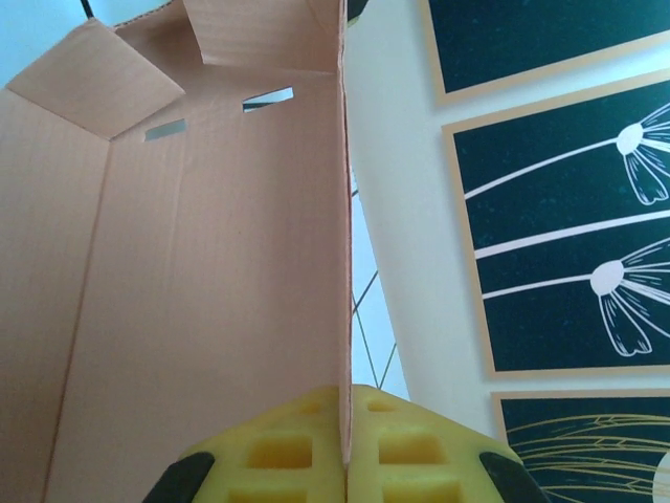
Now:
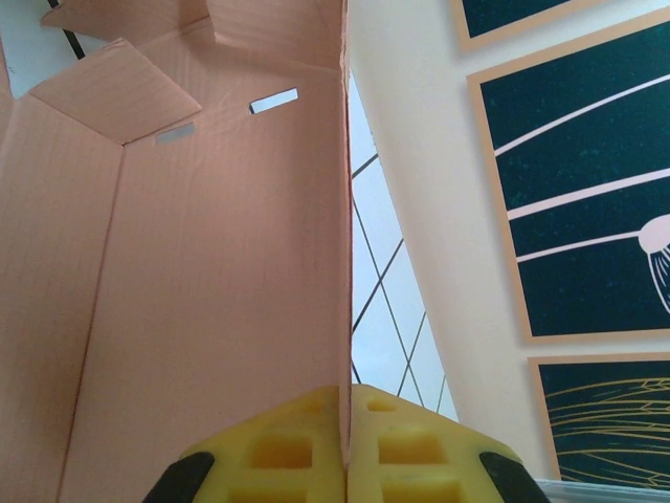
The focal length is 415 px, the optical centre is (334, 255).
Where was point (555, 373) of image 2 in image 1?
[516, 408]
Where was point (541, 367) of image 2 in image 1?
[503, 402]
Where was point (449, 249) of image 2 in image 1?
[420, 284]
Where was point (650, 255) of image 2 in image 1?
[601, 297]
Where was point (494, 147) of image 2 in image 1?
[464, 191]
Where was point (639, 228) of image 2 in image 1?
[590, 272]
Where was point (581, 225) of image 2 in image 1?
[541, 267]
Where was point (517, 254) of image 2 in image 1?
[483, 291]
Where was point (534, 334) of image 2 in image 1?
[497, 369]
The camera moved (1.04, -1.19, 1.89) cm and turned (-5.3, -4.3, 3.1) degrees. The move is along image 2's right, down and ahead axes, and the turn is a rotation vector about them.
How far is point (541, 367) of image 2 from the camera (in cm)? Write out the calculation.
In image 1: (503, 402)
Lens distortion: small
Without the rotation = (503, 402) rotated by (5.3, 4.3, -3.1) degrees = (542, 354)
Shift in y = 354 - 367 = -13 px
Pixels from centre = 354 - 255 = 99 px
Depth = (focal length · move down - pixels from centre · move ahead) / shift = (415 · (-1.19) - 99 · 1.89) / (-13) = (-493.85 - 187.11) / (-13) = -680.96 / (-13) = 52.4 cm
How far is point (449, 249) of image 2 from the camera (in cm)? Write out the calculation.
In image 1: (420, 284)
Lens distortion: small
Without the rotation = (420, 284) rotated by (5.3, 4.3, -3.1) degrees = (453, 240)
Shift in y = 240 - 249 = -9 px, too small to triangulate
Estimated depth ≈ 49.9 cm
